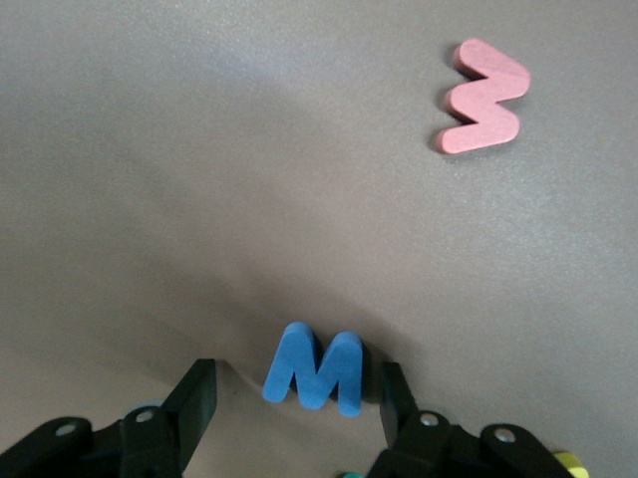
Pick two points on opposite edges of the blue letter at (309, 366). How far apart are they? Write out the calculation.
Physical size ≈ 3.3 cm
Endpoints: (273, 360), (361, 376)
Size in pixels = √((361 − 273)² + (376 − 360)²) = 89 px
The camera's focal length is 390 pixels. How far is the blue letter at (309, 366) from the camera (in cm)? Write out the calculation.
Depth = focal length × physical size ÷ size in pixels = 390 × 3.3 ÷ 89 = 14.5 cm
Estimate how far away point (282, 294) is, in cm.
14.6
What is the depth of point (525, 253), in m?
0.14
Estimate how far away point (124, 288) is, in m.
0.15
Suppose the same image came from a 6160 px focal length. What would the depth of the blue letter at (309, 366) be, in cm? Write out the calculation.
Depth = focal length × physical size ÷ size in pixels = 6160 × 3.3 ÷ 89 = 228.4 cm
